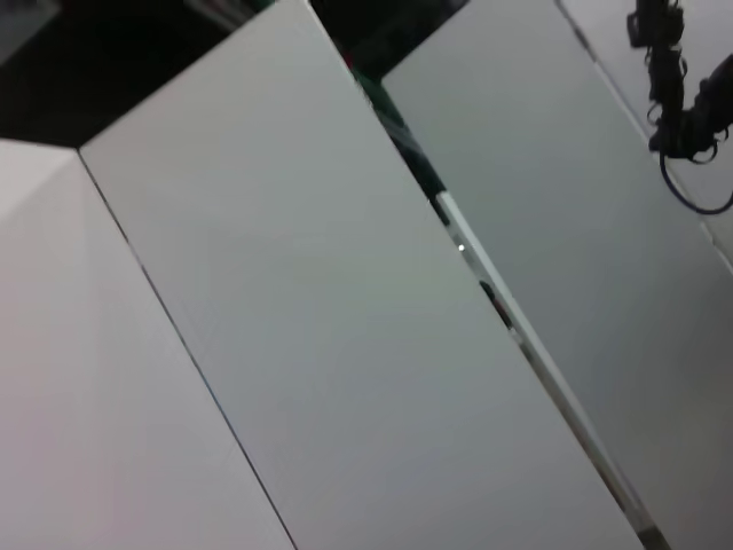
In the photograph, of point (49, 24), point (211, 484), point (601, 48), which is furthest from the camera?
point (49, 24)

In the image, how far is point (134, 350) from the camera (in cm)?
86.9

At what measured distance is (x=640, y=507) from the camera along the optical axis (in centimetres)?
136.6

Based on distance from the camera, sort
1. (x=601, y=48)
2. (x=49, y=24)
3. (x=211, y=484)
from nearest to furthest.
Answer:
(x=211, y=484)
(x=601, y=48)
(x=49, y=24)

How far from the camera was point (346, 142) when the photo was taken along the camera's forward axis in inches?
36.40

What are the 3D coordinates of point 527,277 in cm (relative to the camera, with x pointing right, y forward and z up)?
(34.5, 143.3, 0.3)

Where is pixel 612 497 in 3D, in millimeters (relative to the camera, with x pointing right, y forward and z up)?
(304, 846, -263)

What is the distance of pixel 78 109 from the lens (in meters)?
3.211

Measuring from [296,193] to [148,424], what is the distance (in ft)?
1.142

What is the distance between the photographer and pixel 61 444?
27.39 inches

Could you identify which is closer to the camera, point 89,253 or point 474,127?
point 89,253

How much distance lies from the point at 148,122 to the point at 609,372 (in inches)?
38.27

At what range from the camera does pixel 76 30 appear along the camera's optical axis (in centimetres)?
285.1

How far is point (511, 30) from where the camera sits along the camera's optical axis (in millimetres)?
1442

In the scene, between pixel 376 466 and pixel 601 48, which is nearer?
pixel 376 466

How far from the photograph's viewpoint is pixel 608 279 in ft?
4.537

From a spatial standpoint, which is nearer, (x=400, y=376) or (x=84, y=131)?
(x=400, y=376)

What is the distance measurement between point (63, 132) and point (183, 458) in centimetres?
283.5

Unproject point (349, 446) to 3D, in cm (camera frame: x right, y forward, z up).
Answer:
(-1.2, 90.8, -21.7)

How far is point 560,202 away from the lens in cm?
141.3

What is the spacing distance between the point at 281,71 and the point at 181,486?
1.792 feet

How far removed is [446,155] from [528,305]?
1.199ft

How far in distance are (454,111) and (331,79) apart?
2.033ft
